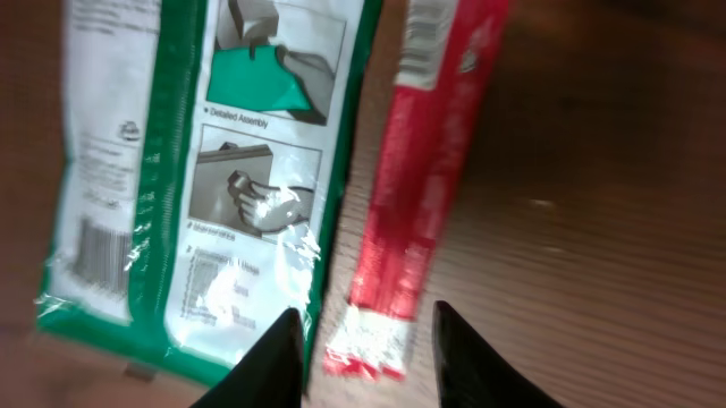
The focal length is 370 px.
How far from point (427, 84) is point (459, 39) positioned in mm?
19

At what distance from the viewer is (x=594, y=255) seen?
12.9 cm

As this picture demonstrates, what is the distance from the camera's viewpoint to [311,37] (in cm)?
12.8

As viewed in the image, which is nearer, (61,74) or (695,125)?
(695,125)

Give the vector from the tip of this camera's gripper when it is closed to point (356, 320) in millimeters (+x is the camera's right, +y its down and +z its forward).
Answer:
(-1, 14, 57)

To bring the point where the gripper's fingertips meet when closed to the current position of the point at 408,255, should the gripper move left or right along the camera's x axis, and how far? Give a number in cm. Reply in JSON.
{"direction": "right", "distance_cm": 1.9}

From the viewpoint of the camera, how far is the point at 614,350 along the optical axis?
0.435 ft

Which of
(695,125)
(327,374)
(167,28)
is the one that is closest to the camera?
(695,125)

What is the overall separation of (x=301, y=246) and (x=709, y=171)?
0.141 metres

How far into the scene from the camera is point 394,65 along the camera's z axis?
135 millimetres

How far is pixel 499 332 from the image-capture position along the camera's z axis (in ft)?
0.464

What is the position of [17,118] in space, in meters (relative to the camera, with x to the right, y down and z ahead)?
(-0.170, -0.042, 0.181)

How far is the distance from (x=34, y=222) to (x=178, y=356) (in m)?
0.108

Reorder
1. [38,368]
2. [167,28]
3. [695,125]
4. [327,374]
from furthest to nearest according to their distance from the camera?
[38,368], [327,374], [167,28], [695,125]

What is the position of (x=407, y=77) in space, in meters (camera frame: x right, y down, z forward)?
(0.017, -0.045, 0.132)

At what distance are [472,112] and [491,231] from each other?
44mm

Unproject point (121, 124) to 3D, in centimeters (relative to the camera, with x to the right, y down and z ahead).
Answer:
(-9.8, -3.2, 15.1)

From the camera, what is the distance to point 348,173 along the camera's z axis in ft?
0.476

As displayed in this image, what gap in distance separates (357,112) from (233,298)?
0.298 feet

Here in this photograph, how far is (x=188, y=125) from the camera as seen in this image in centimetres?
14.4

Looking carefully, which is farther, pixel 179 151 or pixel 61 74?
pixel 61 74

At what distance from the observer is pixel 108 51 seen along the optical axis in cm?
14.8

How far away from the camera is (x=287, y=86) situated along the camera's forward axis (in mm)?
132

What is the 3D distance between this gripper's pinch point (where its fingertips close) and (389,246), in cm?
5.2

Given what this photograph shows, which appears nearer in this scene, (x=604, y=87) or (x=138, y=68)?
(x=604, y=87)

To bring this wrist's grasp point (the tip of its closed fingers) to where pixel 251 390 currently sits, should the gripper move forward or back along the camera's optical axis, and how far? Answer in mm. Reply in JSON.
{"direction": "back", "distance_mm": 36}

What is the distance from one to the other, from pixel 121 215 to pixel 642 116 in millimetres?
201
